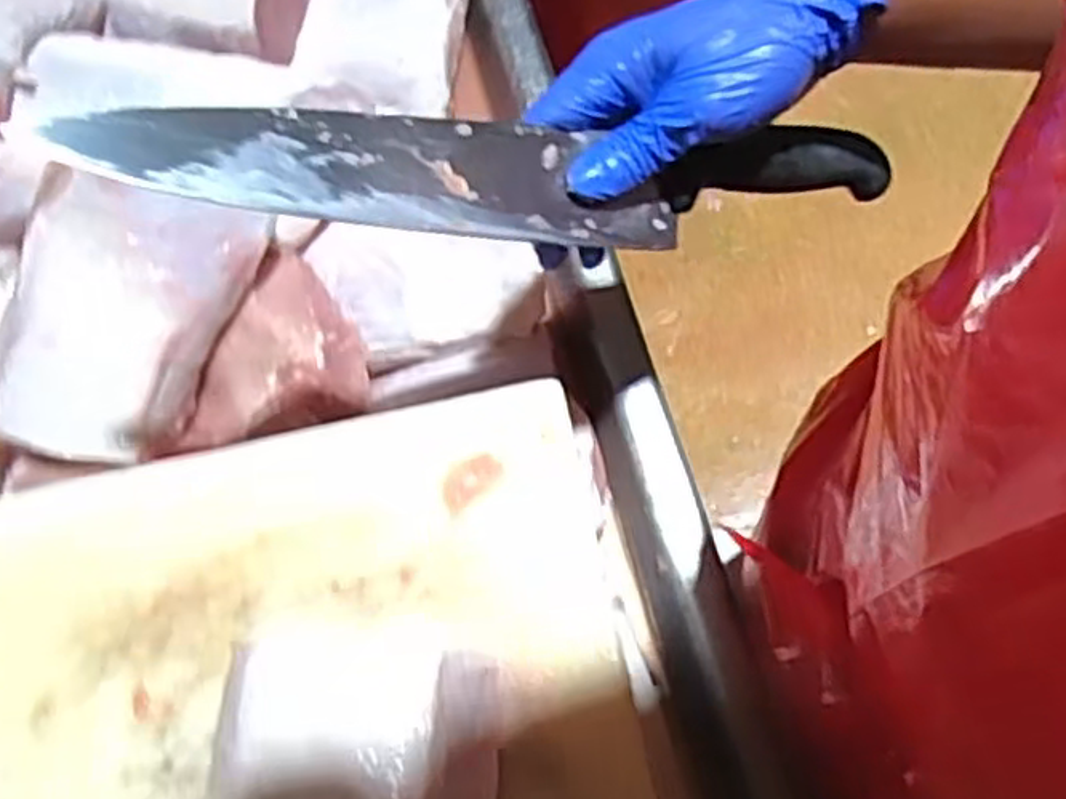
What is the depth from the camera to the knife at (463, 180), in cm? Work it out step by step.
Edge pixels: (50, 147), (893, 175)
Real span across the view: about 33.4 cm
Span in pixels = sqrt((893 - 50)^2 + (175 - 147)^2) = 843 px
Focal length: about 1030 px
Depth = focal length * real span / span in pixels = 1030 * 33.4 / 843 = 40.8 cm
